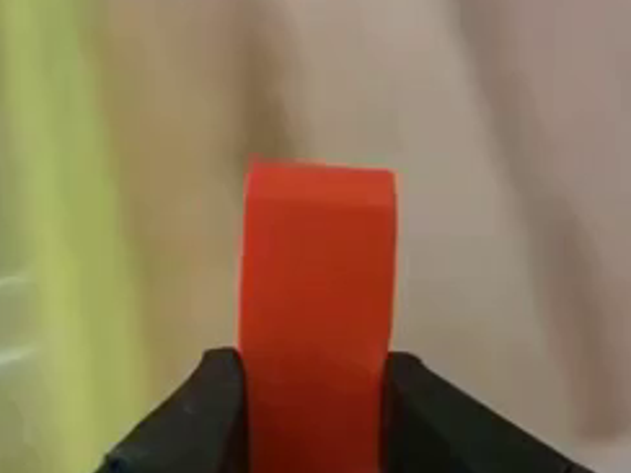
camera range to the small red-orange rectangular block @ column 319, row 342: 10 cm
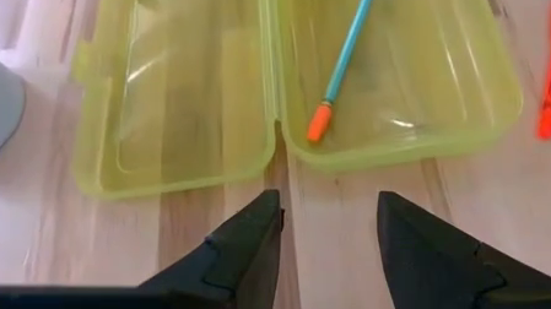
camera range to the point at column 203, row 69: 31 cm
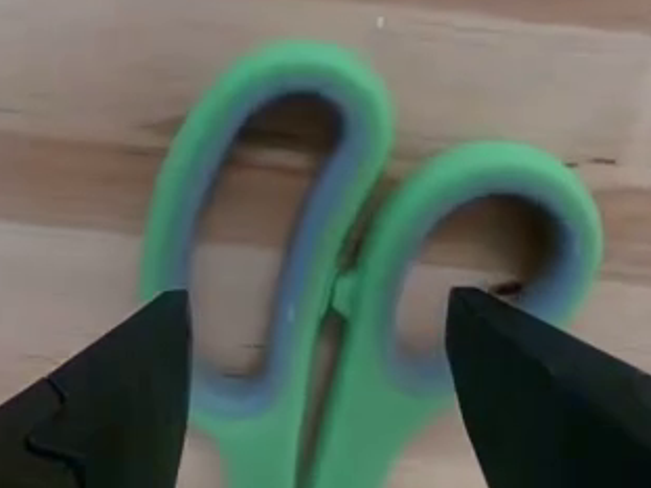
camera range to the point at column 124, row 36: 11 cm
